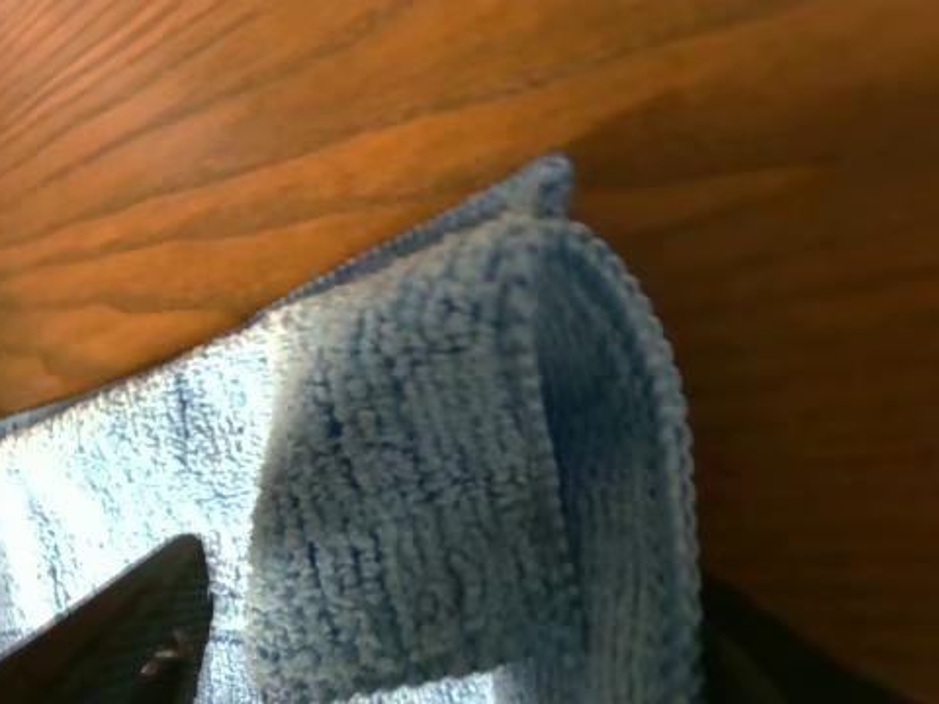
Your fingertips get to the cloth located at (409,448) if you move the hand 0.1 cm to the right, 2.5 cm up and 0.2 cm back.
